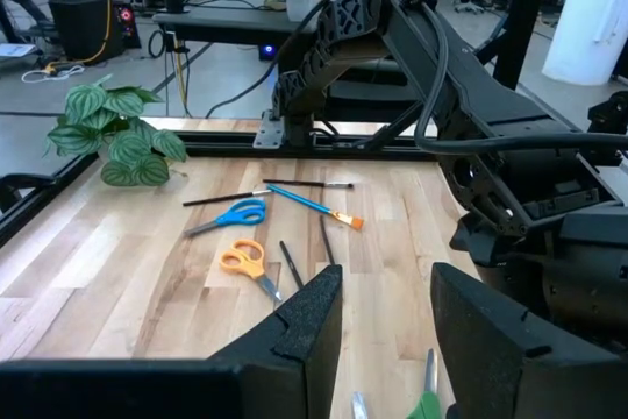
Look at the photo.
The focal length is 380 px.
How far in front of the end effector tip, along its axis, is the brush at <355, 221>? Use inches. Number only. 16.5
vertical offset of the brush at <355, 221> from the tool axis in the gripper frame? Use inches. 5.7 down
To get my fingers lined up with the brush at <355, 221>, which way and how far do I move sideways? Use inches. 0.3 left
